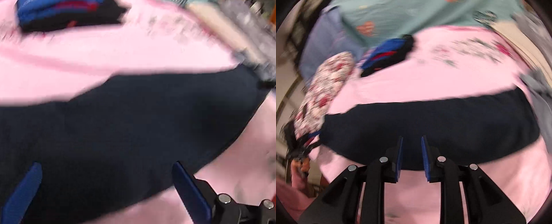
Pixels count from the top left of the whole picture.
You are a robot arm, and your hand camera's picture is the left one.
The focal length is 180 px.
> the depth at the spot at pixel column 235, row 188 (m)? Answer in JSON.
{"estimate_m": 0.180}
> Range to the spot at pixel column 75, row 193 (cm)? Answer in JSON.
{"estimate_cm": 13.6}
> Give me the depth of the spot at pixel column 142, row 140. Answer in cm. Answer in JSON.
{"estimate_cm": 19.5}
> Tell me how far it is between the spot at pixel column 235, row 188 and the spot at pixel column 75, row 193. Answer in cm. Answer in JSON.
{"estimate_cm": 18.4}
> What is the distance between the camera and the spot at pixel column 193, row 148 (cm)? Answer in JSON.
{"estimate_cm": 20.7}
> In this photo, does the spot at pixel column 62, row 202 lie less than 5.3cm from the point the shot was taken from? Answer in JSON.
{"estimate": false}
